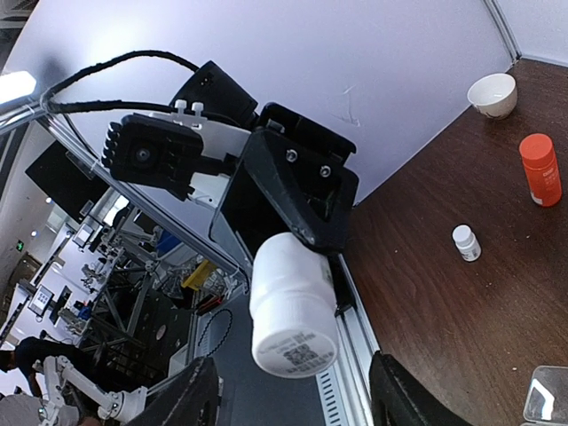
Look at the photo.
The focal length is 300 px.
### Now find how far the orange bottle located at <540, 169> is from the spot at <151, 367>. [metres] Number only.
3.383

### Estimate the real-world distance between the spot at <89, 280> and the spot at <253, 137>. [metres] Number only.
4.103

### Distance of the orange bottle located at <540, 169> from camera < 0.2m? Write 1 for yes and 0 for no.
0

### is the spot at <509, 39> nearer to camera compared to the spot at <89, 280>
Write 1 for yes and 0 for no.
1

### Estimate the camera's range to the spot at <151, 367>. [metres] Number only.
2.633

